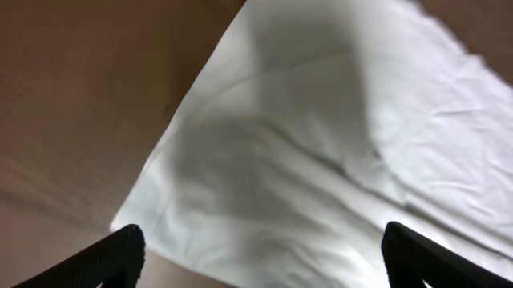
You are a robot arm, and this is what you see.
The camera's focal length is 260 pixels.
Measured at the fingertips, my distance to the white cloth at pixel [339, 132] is 14.1 cm.
